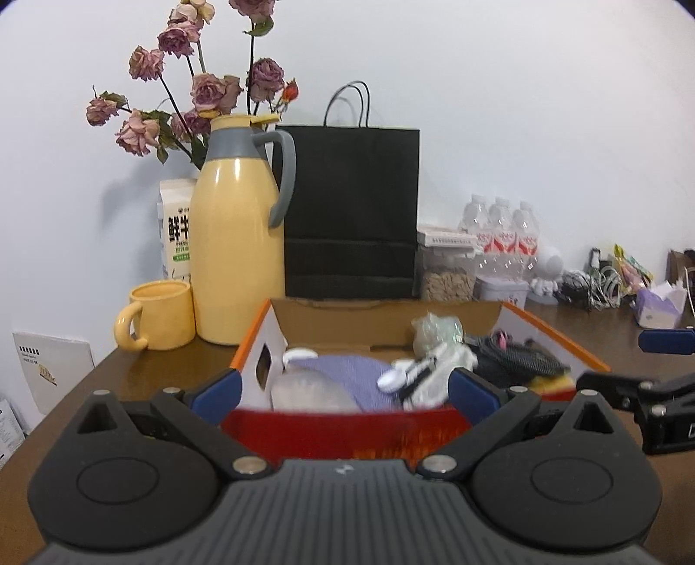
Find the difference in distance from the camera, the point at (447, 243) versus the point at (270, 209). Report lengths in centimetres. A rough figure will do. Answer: 12 cm.
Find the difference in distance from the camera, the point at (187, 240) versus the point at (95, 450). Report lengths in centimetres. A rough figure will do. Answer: 42 cm.
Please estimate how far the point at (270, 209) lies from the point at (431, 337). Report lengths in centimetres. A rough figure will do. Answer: 25 cm
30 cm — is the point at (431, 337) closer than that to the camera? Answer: Nope.
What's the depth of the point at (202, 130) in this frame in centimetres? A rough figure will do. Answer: Roughly 41 cm from the viewpoint.
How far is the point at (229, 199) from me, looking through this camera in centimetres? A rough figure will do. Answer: Its depth is about 38 cm.
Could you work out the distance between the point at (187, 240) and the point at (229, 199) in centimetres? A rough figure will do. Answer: Just about 14 cm.
